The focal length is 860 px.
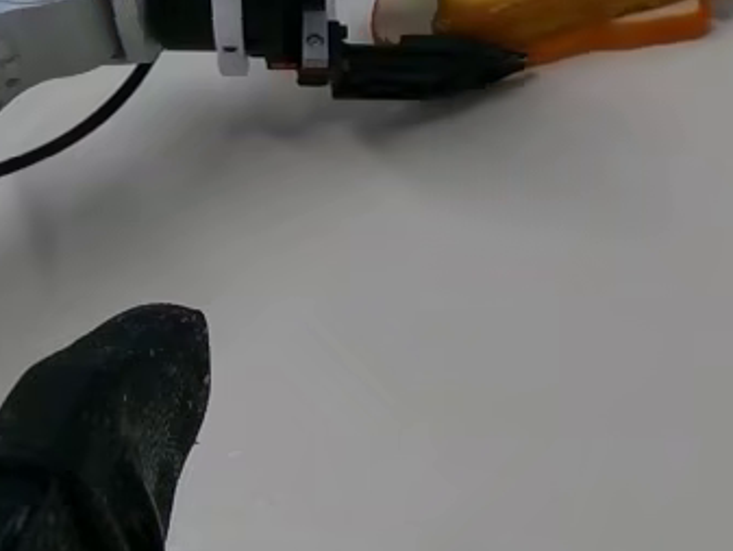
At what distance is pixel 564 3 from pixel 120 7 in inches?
6.33

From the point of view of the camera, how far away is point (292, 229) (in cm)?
30.7

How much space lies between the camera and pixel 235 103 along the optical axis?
37.6 cm

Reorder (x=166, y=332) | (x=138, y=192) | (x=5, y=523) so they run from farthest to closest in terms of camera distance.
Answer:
(x=138, y=192) > (x=166, y=332) > (x=5, y=523)

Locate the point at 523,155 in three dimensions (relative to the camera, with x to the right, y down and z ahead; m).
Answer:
(0.055, -0.042, 0.298)

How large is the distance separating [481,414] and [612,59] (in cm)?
16.1

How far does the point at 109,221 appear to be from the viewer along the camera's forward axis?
0.346 meters

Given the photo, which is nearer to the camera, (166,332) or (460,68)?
(166,332)

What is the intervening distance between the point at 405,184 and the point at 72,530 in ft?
0.807

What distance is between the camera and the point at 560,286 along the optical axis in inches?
9.94

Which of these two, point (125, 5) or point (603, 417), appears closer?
point (603, 417)

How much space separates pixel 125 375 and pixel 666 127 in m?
0.246

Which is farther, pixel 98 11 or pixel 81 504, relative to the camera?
pixel 98 11

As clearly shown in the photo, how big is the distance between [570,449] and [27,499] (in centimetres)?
17.0

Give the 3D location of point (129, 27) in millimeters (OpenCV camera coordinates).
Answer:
(-85, -89, 311)

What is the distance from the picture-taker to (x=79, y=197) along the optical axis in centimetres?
36.4

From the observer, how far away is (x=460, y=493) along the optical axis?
0.217 meters

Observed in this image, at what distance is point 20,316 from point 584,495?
22.0 centimetres

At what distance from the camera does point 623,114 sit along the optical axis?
0.974 ft

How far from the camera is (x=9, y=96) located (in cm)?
31.1

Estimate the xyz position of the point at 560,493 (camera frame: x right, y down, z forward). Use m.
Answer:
(0.048, 0.053, 0.207)

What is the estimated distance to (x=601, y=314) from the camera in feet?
0.787

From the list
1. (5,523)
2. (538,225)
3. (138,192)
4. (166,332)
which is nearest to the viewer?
(5,523)
